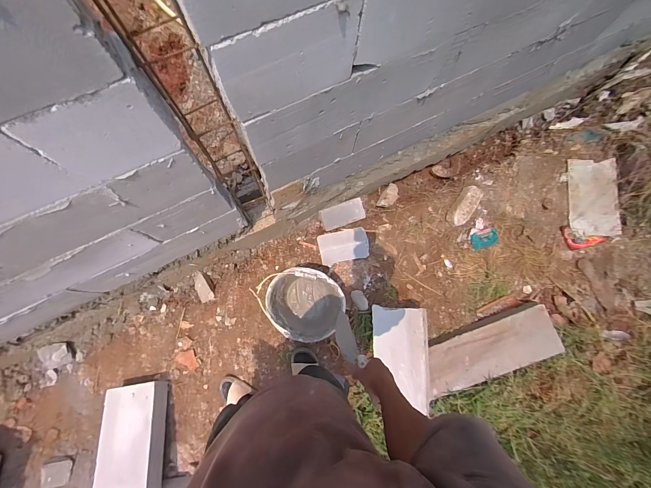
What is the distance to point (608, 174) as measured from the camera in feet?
4.432

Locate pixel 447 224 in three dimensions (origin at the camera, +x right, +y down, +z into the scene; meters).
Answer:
(0.540, -0.086, 1.300)

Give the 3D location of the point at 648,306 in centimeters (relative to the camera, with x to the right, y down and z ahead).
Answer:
(138.5, 26.7, 126.1)

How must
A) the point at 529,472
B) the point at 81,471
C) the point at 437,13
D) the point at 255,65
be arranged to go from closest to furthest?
the point at 255,65 → the point at 437,13 → the point at 529,472 → the point at 81,471

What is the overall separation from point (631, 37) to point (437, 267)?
156.1 centimetres

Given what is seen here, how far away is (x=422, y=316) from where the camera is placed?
106.7cm

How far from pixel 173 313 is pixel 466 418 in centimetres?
125.7

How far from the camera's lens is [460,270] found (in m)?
1.267

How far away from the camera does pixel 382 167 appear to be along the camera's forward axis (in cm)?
132.1

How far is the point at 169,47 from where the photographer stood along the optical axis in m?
1.164

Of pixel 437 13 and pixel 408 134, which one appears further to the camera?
pixel 408 134

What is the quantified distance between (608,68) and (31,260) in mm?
2602

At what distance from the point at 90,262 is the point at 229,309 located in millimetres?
540

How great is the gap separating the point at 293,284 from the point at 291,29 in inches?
36.27

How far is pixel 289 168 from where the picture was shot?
95.8 centimetres

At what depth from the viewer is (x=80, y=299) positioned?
3.512ft

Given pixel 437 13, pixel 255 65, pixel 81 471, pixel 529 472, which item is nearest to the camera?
pixel 255 65

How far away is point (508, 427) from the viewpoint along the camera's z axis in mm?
1124

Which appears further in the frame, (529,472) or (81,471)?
(81,471)

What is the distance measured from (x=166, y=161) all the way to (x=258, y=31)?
333mm

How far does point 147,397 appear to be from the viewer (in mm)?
1159

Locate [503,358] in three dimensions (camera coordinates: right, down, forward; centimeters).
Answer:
(69.7, 44.6, 114.8)

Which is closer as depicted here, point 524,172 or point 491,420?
point 491,420
